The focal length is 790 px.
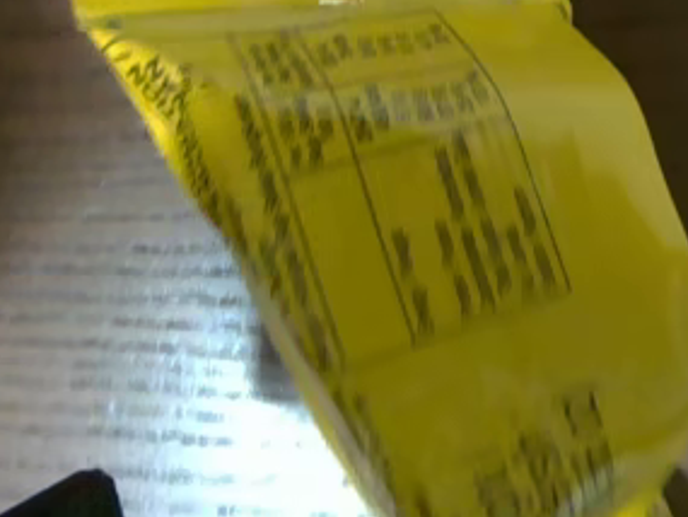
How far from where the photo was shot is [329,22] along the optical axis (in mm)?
78

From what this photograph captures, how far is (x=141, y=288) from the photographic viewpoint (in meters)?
0.122

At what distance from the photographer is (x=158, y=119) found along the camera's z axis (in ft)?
0.239

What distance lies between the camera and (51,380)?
0.131 meters

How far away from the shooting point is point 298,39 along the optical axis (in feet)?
0.251

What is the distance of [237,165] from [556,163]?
0.030 m

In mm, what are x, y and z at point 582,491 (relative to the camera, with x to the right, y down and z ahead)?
(22, 22, 71)

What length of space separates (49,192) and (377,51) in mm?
66

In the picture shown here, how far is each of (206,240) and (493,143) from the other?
0.056 meters

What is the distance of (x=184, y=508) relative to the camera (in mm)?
129

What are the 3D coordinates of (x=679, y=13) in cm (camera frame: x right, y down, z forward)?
(4.1, -3.0, 9.0)

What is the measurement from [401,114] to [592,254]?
23 mm

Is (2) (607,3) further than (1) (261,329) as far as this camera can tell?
No

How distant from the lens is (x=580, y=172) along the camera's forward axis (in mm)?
74

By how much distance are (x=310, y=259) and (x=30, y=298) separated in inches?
2.91

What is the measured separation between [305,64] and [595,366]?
39mm

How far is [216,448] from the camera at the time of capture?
12.5cm

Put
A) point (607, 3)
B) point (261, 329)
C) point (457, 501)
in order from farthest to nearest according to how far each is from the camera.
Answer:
point (261, 329)
point (607, 3)
point (457, 501)

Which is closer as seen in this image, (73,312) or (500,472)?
(500,472)

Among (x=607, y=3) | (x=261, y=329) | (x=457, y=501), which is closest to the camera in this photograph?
(x=457, y=501)

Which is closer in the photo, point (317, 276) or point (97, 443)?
point (317, 276)

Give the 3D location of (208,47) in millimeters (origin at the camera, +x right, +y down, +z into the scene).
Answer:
(-12, -20, 75)

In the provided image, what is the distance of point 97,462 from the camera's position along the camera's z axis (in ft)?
0.433
